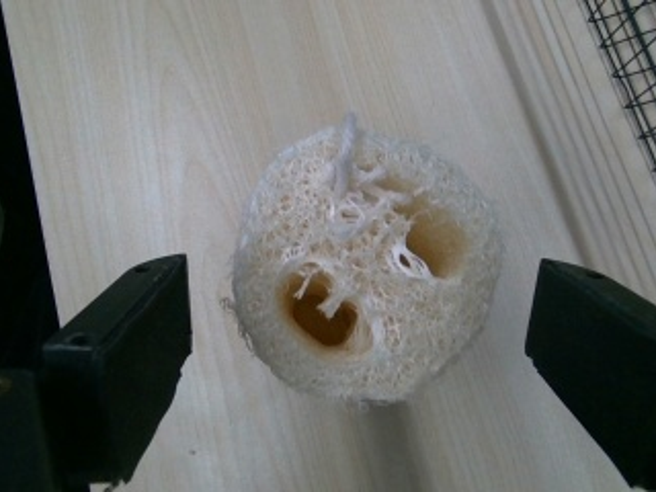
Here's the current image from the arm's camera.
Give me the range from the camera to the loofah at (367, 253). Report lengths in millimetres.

98 mm

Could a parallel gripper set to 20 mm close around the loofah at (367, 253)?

no

